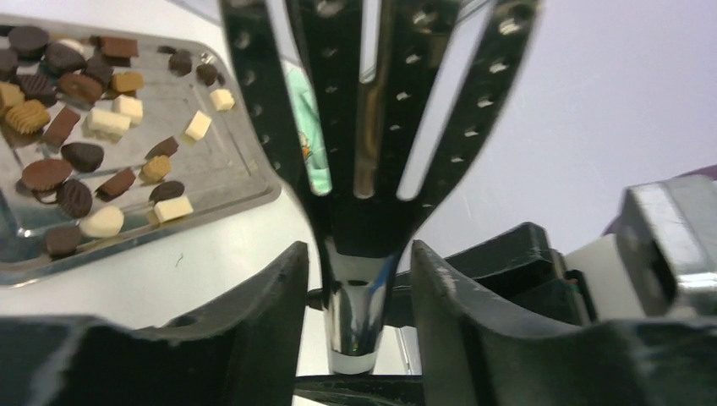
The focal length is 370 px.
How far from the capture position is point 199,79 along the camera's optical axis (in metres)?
0.52

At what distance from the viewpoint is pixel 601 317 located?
0.483 ft

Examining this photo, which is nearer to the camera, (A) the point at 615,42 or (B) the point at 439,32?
(B) the point at 439,32

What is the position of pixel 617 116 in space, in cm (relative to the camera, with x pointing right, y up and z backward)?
(38.5, 13.3, -54.9)

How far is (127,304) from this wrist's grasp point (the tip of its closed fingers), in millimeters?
310

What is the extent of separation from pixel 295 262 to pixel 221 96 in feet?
1.56

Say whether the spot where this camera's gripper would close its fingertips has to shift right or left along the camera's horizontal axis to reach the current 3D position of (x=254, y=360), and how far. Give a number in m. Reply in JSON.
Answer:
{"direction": "left", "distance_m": 0.020}

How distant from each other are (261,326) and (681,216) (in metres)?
0.13

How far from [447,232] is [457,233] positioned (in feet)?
0.06

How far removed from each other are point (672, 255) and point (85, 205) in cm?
42.2

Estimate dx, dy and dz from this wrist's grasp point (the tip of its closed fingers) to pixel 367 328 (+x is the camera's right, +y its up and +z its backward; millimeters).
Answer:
(3, -37, -15)

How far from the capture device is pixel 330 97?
3.75 inches

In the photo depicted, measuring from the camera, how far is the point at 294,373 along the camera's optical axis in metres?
0.11

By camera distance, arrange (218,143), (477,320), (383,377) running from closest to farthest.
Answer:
(477,320)
(383,377)
(218,143)

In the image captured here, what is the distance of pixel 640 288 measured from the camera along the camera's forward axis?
0.13m

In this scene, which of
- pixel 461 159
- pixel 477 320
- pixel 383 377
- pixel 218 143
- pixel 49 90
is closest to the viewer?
pixel 477 320

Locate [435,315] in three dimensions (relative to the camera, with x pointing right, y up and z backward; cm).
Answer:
(1.9, -3.0, -9.9)

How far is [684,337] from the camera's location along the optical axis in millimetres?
33

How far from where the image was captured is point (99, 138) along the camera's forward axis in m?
0.38

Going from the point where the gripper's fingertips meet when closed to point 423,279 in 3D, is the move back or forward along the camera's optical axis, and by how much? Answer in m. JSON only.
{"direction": "back", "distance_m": 0.033}

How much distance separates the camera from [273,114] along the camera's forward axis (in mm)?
98

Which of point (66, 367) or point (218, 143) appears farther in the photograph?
point (218, 143)

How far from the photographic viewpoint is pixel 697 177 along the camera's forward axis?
0.12 meters

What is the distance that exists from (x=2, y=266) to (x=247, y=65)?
34.1 cm

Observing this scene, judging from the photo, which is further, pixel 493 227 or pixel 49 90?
pixel 493 227

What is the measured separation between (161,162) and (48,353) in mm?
433

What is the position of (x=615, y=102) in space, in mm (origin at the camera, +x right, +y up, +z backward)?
(385, 155, -552)
